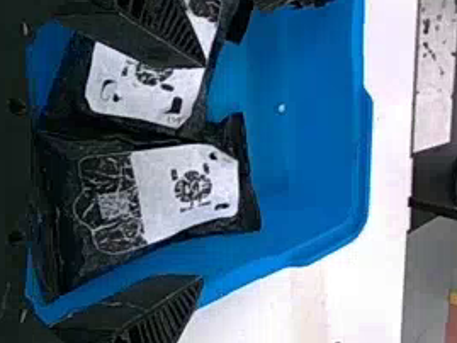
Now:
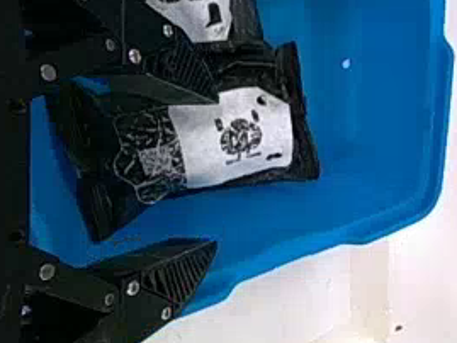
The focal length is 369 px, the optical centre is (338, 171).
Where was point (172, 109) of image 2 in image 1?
[134, 155]
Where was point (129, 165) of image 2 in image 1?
[88, 208]
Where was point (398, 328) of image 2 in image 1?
out of view
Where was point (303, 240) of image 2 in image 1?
[252, 266]
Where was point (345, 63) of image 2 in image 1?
[281, 107]
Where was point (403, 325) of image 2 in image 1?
[341, 341]
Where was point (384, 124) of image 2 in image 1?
[317, 160]
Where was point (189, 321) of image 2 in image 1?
out of view
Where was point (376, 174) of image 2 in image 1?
[312, 203]
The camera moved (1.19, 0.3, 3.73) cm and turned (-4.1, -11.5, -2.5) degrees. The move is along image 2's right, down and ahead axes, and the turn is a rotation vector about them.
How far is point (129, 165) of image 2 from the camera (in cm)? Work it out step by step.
Match in image 1: (88, 208)
Lens distortion: small
Corrected for the turn = (88, 208) rotated by (4.1, 11.5, 2.5) degrees = (184, 171)
Shift in x = 184 - 129 = 55 px
Pixels from centre = 184 - 338 = -154 px
Depth = (focal length * move right - pixels from centre * move ahead) / shift = (369 * 1.19 - (-154) * 3.73) / 55 = (439.11 - (-574.42)) / 55 = 1013.53 / 55 = 18.4 cm
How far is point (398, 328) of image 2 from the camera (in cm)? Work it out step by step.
Match in image 1: out of view, so can't triangulate
Estimated depth ~ 41.2 cm
